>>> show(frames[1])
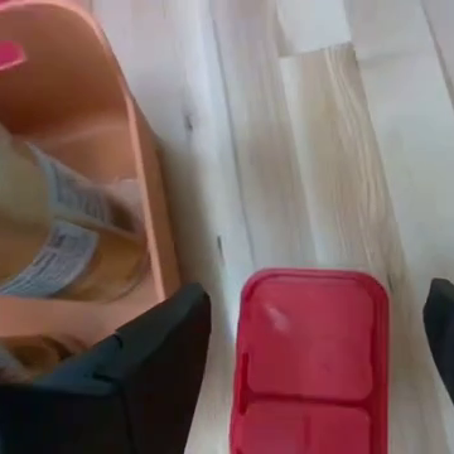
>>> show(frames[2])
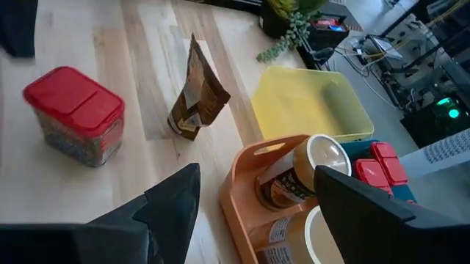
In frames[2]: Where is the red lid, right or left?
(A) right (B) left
(B) left
